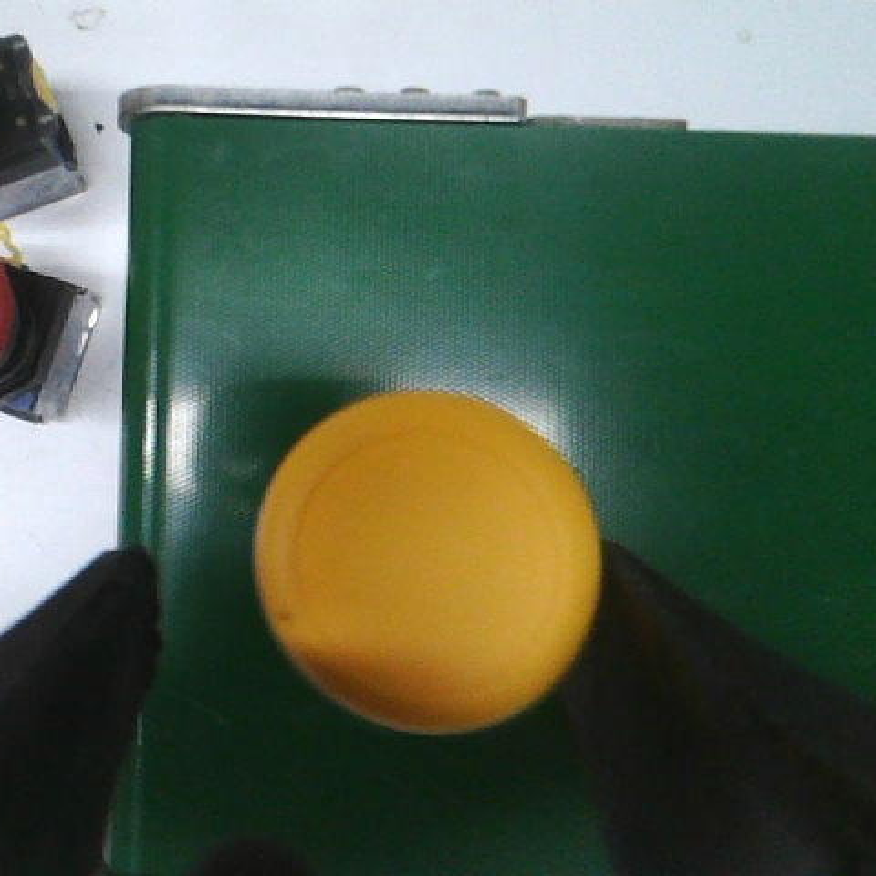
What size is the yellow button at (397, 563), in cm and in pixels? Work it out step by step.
Real size ≈ 3.9 cm
Opposite edges: (256, 563), (599, 563)
Size in the image = 599 - 256 = 343 px
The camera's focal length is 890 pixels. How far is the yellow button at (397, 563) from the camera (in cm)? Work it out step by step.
Depth = focal length * real size / size in the image = 890 * 3.9 / 343 = 10.1 cm
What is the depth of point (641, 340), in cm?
17.6
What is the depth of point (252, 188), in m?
0.174
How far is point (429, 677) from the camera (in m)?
0.101
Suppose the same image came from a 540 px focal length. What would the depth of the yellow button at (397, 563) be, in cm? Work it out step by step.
Depth = focal length * real size / size in the image = 540 * 3.9 / 343 = 6.1 cm
